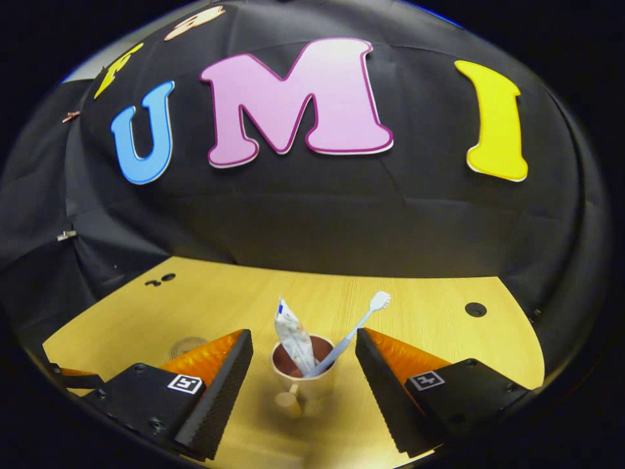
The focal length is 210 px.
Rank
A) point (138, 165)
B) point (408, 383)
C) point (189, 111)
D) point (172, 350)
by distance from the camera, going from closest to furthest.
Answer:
1. point (408, 383)
2. point (172, 350)
3. point (189, 111)
4. point (138, 165)

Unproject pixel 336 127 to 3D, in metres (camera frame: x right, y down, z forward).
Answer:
(0.044, -0.210, 0.320)

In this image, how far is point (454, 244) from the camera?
386 mm

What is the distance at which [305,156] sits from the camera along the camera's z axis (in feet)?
1.179

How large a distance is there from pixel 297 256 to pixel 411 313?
0.300 meters

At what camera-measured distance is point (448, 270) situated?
0.423m

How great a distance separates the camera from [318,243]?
46.9 centimetres

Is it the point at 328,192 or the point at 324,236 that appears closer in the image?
the point at 328,192

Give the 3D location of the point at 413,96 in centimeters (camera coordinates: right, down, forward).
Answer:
(18.1, -27.4, 25.7)

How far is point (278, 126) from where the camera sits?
33.3 centimetres

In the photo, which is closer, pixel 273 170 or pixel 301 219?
pixel 273 170

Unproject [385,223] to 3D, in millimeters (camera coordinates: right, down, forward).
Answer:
(148, -26, 403)

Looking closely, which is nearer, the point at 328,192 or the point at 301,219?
the point at 328,192

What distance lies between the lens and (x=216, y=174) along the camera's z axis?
0.411 m

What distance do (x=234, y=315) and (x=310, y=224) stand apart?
27.3 centimetres

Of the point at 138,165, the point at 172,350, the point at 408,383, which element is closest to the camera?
the point at 408,383

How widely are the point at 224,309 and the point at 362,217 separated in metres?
0.369

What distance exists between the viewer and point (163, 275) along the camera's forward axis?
0.579m

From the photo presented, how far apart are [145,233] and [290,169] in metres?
0.565

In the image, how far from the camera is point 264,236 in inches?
19.30

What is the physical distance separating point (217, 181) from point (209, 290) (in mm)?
314

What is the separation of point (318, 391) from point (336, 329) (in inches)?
6.32

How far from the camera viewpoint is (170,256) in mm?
631
